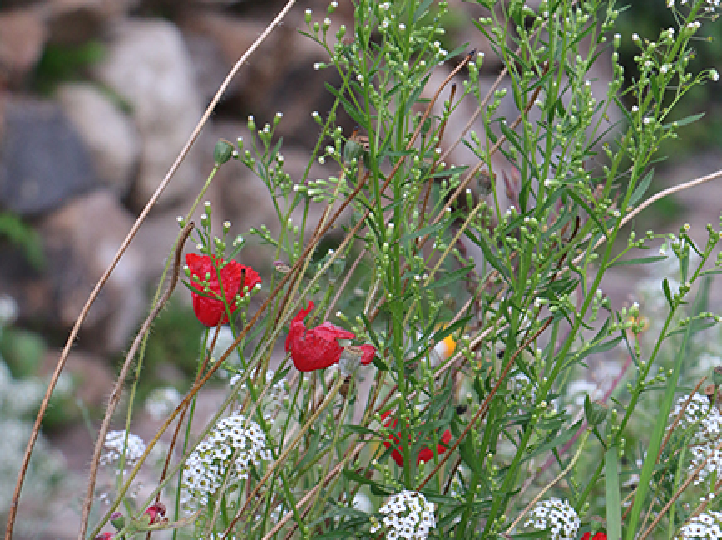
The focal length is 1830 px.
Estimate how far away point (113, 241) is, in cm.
255.7
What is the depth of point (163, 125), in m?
2.700
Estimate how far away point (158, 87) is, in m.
2.692
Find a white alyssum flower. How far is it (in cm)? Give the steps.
Location: (225, 459)
Edges: (188, 494), (258, 426)
Size in pixels = sqrt((258 - 188)^2 + (494 - 426)^2) = 98 px
Physical size: about 4.8 cm
Distance from the camera = focal length * physical size / size in pixels = 1830 * 4.8 / 98 = 89.6 cm
